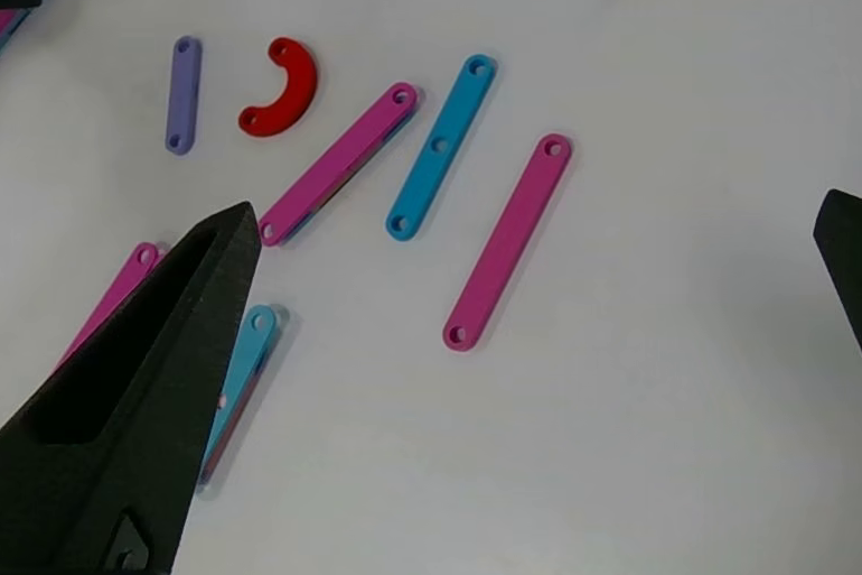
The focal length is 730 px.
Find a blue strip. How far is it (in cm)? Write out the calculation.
Pixel: (479, 68)
Endpoints: (395, 238), (486, 56)
Size in the image = √((486 − 395)² + (238 − 56)²) = 203 px
Physical size ≈ 12.1 cm
Distance = focal length × physical size ÷ size in the image = 730 × 12.1 ÷ 203 = 43.5 cm
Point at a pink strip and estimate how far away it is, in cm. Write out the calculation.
Pixel: (549, 160)
Endpoints: (453, 348), (561, 136)
Size in the image = √((561 − 453)² + (348 − 136)²) = 238 px
Physical size ≈ 13.1 cm
Distance = focal length × physical size ÷ size in the image = 730 × 13.1 ÷ 238 = 40.2 cm
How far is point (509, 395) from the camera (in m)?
0.38
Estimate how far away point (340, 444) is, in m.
0.40
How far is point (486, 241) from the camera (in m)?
0.40
